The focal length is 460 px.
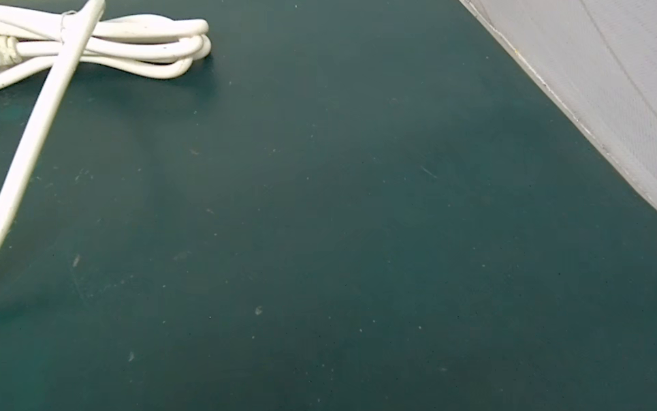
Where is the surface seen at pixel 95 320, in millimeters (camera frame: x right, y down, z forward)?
(-99, 45, 185)

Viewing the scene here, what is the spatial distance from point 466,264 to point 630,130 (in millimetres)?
187

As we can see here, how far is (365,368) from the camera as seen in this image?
0.598 ft

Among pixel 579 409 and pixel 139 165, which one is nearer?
pixel 579 409

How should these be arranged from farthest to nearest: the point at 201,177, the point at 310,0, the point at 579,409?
the point at 310,0 > the point at 201,177 > the point at 579,409

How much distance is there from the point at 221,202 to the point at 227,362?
83 mm

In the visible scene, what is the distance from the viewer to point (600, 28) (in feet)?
1.115

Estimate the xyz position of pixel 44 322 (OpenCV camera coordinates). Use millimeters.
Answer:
(-120, 46, 183)

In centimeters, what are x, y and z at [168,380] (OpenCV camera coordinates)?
(-6.3, 6.4, 17.2)

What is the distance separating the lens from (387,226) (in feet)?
0.760

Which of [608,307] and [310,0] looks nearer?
[608,307]

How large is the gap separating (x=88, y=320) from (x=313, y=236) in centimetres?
10.7

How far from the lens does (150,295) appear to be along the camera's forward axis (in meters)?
0.195

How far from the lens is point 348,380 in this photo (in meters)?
0.178

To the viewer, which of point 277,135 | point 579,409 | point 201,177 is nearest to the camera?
point 579,409

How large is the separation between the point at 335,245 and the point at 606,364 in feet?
0.404

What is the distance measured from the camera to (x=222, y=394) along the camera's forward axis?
17.0cm

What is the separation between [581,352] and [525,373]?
0.028m

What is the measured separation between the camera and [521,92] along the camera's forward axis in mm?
317

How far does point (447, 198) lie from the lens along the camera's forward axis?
0.247 metres

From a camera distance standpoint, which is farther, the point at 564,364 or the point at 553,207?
the point at 553,207

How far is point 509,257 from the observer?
0.225 metres

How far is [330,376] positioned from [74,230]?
0.457ft
